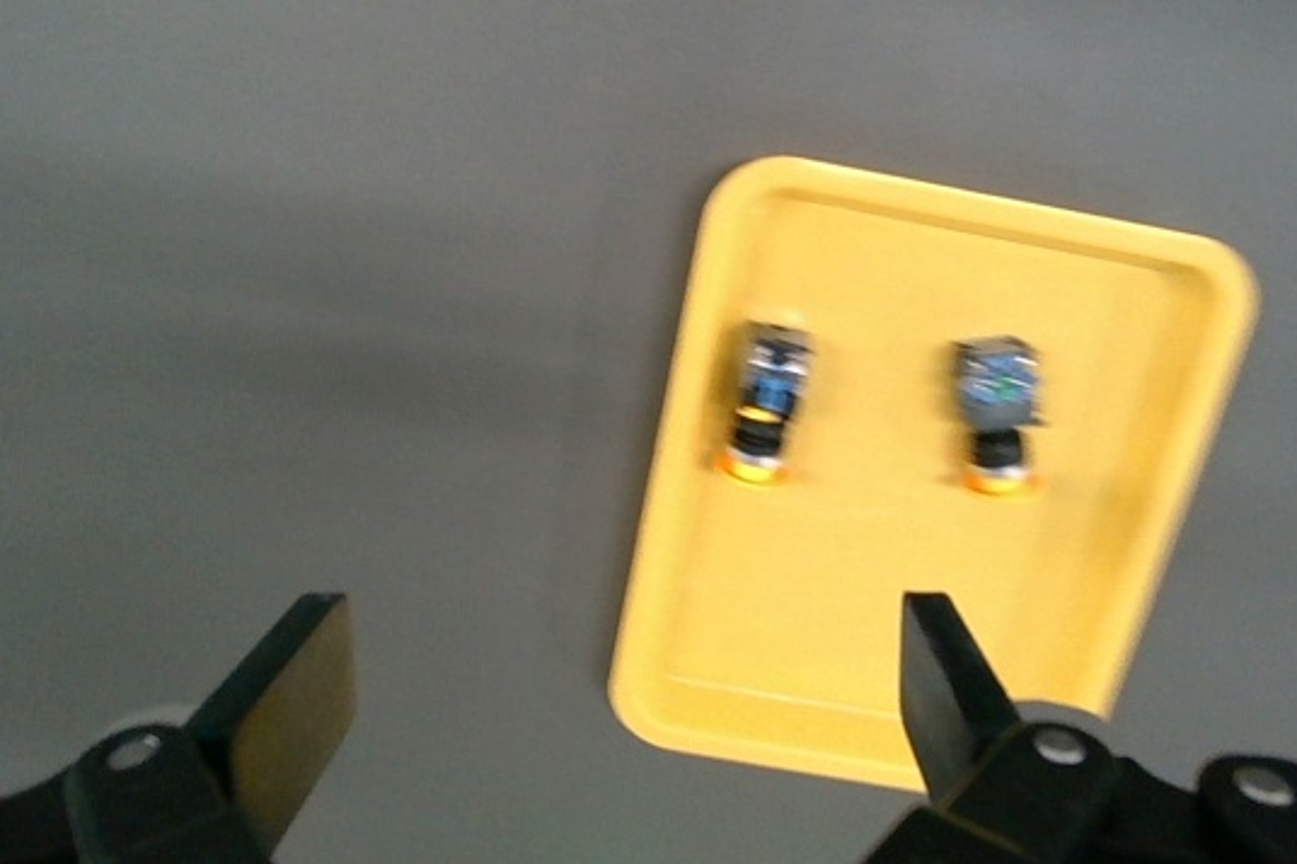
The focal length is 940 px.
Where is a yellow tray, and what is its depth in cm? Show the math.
Location: (756, 654)
Endpoints: (660, 438), (1172, 539)
Apparent span = √((1172 - 660)² + (539 - 438)²) = 522 px
Real span ≈ 26.8 cm
Depth = focal length · real span / apparent span = 940 · 26.8 / 522 = 48.3 cm
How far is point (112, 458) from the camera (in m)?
0.511
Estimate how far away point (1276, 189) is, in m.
0.457
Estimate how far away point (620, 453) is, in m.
0.503
